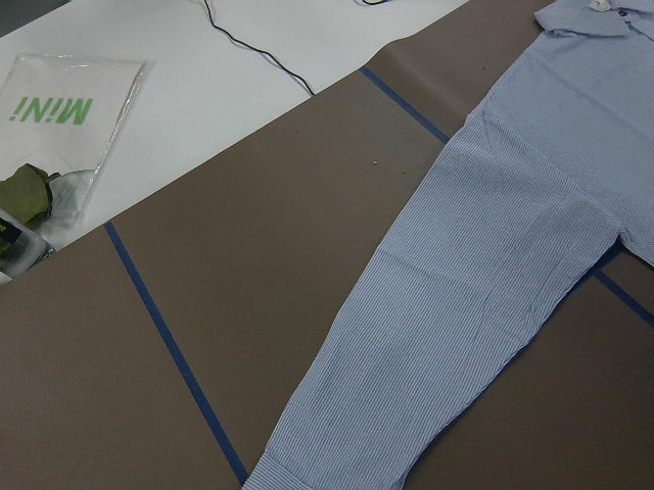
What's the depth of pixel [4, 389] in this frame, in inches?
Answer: 20.0 in
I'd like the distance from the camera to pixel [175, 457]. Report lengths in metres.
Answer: 0.455 m
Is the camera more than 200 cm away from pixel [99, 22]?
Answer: no
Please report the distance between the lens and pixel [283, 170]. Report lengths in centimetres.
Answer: 59.9 cm
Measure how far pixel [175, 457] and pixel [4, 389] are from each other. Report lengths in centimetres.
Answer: 21.5 cm
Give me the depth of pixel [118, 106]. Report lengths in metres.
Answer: 0.841 m
